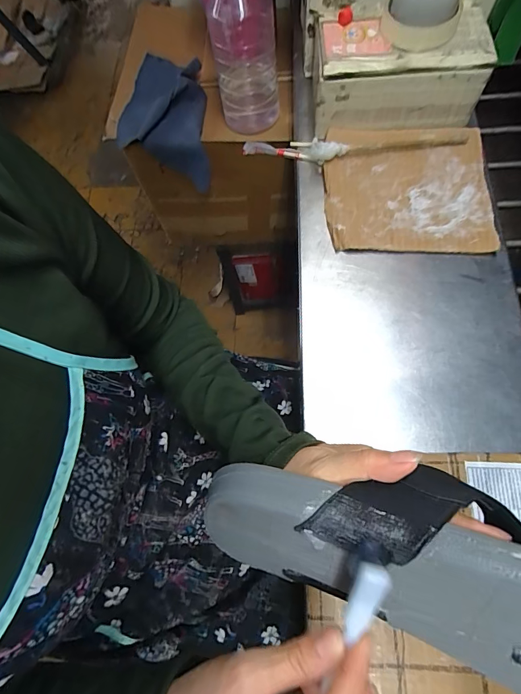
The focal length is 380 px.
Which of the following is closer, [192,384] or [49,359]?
[49,359]

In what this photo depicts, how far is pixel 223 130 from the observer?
2.353 feet

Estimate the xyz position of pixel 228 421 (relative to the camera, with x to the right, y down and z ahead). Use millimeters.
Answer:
(-24, 56, 282)

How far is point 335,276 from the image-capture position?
43.4 centimetres

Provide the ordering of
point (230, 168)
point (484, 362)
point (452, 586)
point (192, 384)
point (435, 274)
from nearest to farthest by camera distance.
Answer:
point (452, 586) < point (192, 384) < point (484, 362) < point (435, 274) < point (230, 168)

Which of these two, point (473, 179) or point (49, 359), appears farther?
point (473, 179)

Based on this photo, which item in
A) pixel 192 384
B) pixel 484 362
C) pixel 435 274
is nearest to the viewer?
pixel 192 384

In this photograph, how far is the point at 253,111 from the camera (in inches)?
23.54

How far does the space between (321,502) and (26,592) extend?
0.532 ft

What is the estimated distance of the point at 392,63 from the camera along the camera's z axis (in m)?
0.425

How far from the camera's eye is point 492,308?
40.9 cm

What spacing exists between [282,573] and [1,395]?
7.44 inches

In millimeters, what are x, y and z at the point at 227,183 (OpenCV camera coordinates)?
(-64, -313, 722)

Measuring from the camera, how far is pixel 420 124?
472 millimetres

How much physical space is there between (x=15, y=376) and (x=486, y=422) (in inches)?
15.48

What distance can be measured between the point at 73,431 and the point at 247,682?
0.159m

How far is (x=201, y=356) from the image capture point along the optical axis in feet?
1.095

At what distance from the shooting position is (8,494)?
7.33 inches

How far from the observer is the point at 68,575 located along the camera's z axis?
0.713ft

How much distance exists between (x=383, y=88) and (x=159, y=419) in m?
0.446

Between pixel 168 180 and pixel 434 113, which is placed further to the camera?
pixel 168 180

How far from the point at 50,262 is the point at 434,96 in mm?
474

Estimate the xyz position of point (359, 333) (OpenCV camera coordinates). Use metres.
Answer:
(0.108, -0.015, 0.410)
